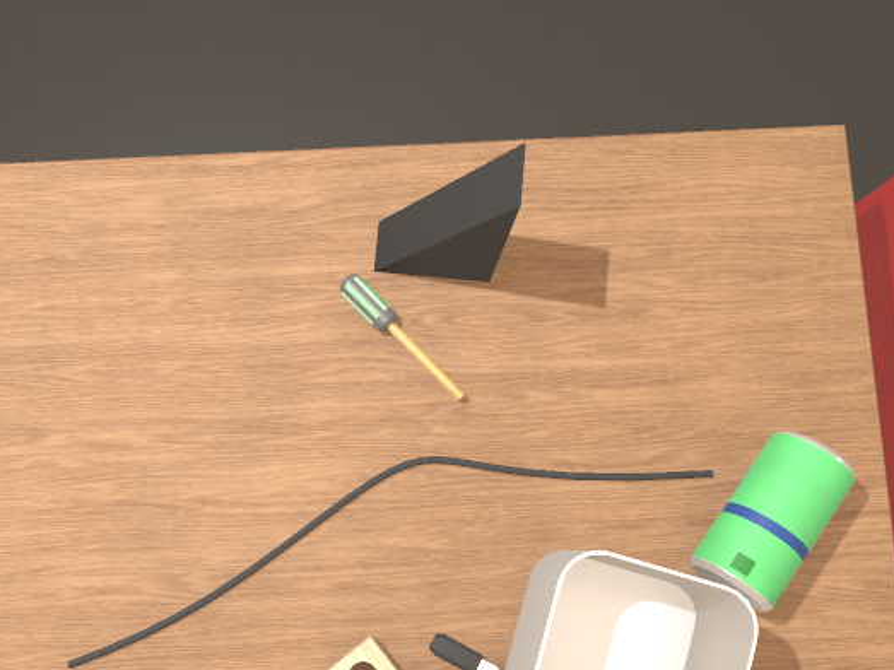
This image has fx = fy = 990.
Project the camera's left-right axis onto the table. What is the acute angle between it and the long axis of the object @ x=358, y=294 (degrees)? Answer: 45 deg
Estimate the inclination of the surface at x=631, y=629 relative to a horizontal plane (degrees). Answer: 0 deg
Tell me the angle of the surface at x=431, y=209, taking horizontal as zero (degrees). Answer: 63 deg
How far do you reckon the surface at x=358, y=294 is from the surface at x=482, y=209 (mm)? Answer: 150 millimetres
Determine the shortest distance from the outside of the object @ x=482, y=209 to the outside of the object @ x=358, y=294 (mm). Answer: 14 millimetres
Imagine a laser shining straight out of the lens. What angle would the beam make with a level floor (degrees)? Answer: 77 deg
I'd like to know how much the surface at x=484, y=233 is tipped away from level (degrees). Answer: 90 deg
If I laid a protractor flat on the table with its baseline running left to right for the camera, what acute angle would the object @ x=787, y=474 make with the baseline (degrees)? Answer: 55 deg
